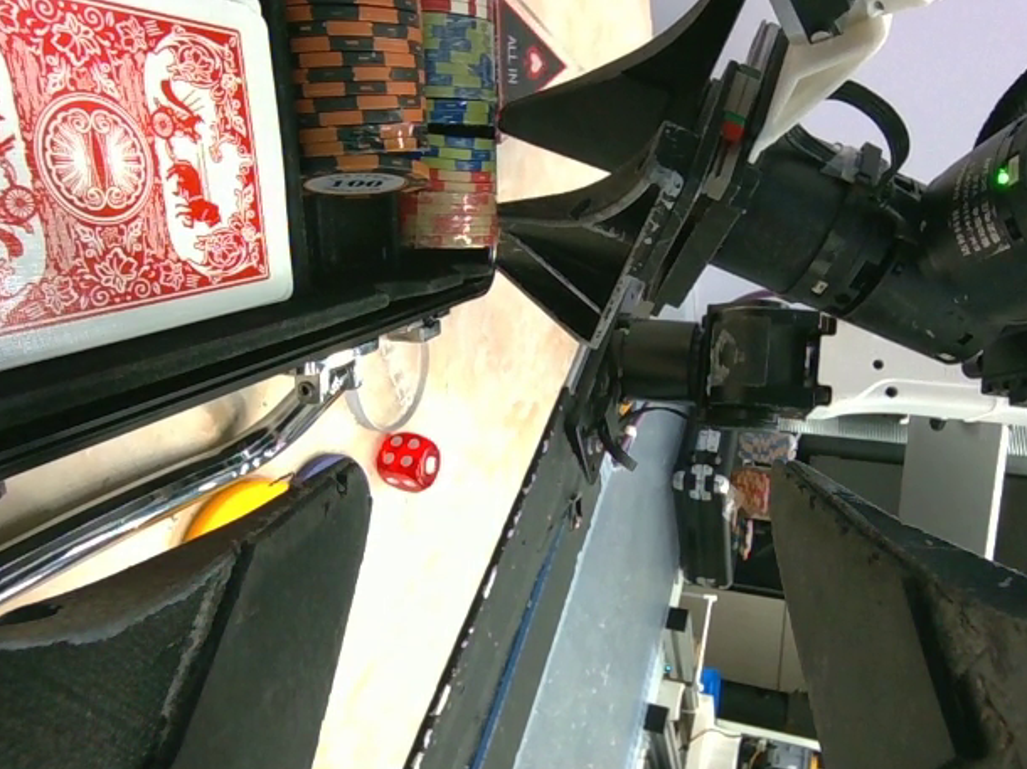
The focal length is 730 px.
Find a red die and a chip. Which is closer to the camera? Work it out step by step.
Red die: pixel (409, 458), depth ≈ 27.3 cm
Chip: pixel (369, 174), depth ≈ 18.8 cm
Compare the depths: 18.8 < 27.3
Closer to the camera: chip
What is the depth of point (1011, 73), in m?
0.610
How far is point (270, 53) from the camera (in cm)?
16.8
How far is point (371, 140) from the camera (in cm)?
18.0
